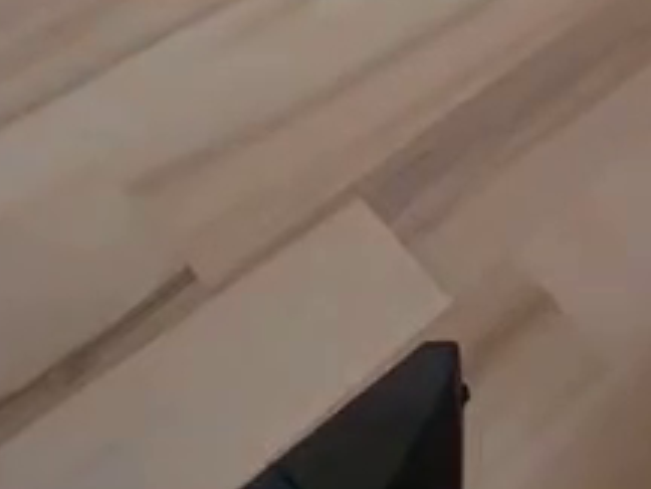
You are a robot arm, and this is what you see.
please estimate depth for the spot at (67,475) 0.258 metres
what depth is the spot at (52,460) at 0.259 metres
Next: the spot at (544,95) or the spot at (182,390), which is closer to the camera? the spot at (182,390)
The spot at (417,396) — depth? 0.088 metres
